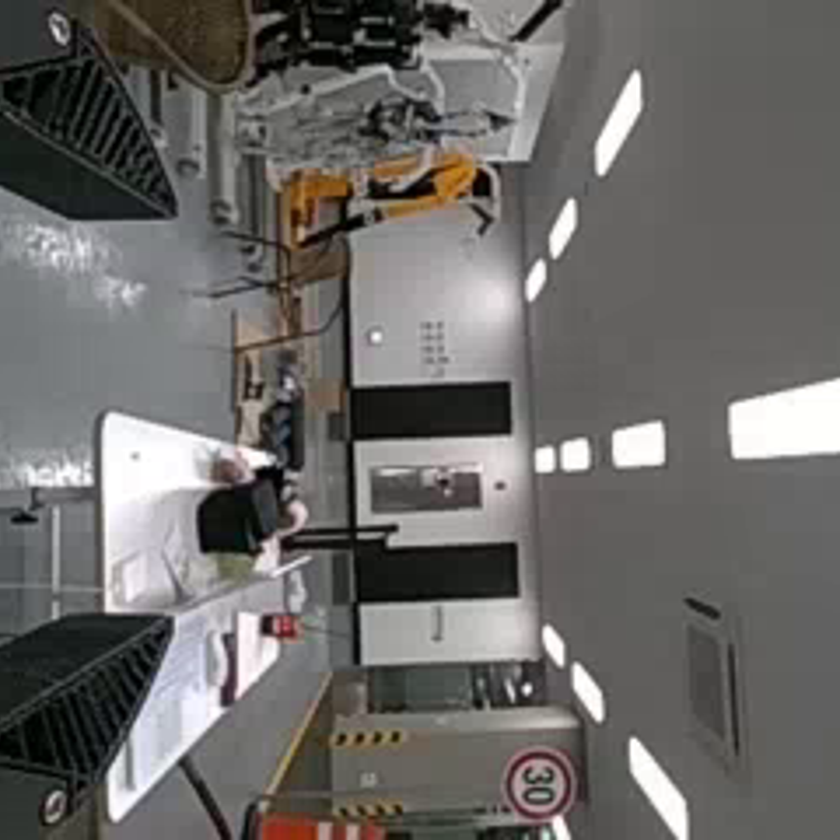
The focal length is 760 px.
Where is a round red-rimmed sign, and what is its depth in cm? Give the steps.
Pixel: (540, 785)
Endpoints: (505, 785), (575, 785)
Size in the image = 575 - 505 = 70 px
Physical size ≈ 46.1 cm
Depth = focal length × physical size / size in the image = 760 × 46.1 / 70 = 500.5 cm
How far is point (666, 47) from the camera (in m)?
4.450
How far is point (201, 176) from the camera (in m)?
3.839
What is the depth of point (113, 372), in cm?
296.9
